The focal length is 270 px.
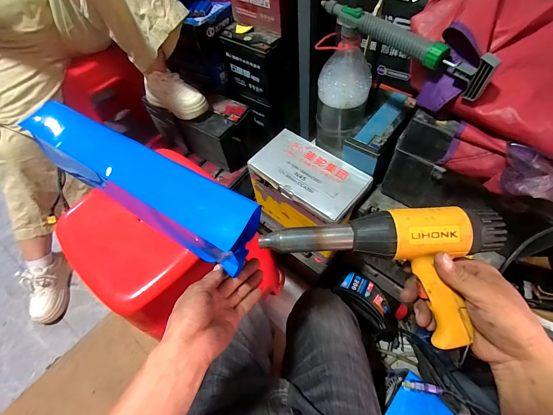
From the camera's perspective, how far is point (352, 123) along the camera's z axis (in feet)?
1.896

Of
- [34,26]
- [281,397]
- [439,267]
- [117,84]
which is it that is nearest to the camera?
[439,267]

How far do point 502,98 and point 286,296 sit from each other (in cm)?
73.9

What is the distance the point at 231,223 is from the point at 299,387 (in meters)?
0.364

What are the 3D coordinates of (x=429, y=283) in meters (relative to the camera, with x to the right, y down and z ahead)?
(0.179, 0.089, 0.312)

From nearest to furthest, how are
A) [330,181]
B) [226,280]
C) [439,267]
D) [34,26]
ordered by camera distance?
1. [439,267]
2. [226,280]
3. [330,181]
4. [34,26]

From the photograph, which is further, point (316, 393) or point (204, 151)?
point (204, 151)

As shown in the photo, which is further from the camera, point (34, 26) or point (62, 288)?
point (62, 288)

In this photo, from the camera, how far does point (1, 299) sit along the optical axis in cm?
92.7

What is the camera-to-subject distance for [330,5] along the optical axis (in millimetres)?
455

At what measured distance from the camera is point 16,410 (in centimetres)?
75.8

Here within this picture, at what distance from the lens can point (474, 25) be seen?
0.328m

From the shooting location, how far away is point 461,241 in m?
0.295

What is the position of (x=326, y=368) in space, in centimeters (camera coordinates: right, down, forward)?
(9.2, 30.0, 49.7)

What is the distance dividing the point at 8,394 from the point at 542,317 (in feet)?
4.555

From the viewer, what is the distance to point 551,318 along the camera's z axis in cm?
56.9

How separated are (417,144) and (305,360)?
44.7 cm

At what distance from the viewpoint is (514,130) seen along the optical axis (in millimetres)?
340

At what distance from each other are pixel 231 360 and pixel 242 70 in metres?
0.772

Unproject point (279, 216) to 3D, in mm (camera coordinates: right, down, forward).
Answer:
(7, 24, 711)

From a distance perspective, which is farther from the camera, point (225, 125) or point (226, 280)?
point (225, 125)

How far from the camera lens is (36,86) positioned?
29.46 inches

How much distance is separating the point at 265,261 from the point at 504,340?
521 mm
